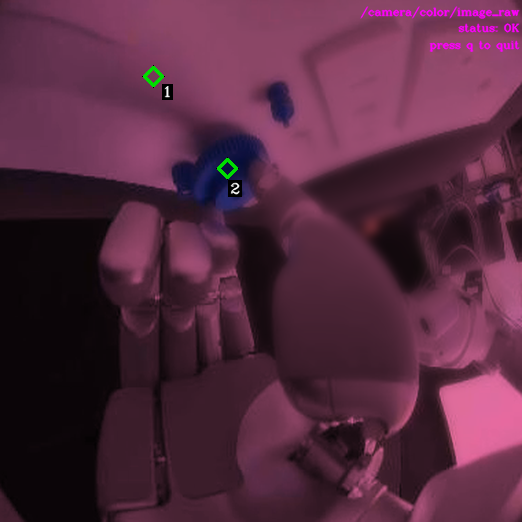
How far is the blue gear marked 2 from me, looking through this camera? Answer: 11.7 centimetres
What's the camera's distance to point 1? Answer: 6.1 centimetres
